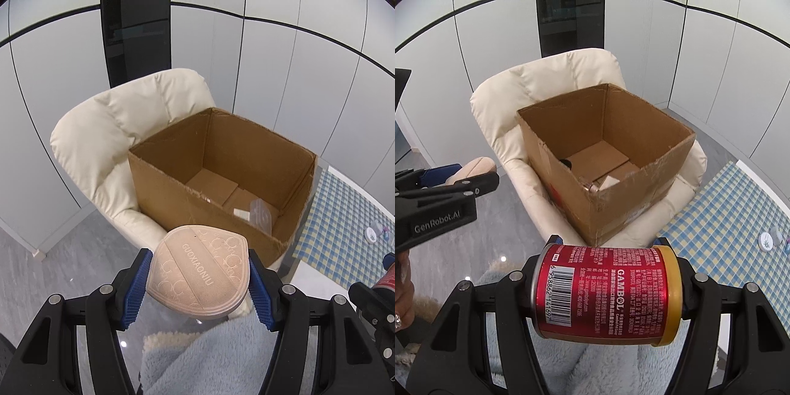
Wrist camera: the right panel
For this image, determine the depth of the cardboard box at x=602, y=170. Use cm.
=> The cardboard box at x=602, y=170 appears at a camera distance of 54.2 cm.
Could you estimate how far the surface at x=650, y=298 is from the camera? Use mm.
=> Along the camera's viewing axis, the surface at x=650, y=298 is 66 mm out.
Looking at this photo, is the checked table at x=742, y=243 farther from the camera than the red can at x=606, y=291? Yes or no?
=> yes
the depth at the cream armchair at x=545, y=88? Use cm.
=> The depth of the cream armchair at x=545, y=88 is 48.0 cm.
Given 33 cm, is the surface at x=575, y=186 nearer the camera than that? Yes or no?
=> yes
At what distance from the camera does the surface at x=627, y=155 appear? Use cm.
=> In camera coordinates, the surface at x=627, y=155 has a depth of 56.4 cm.
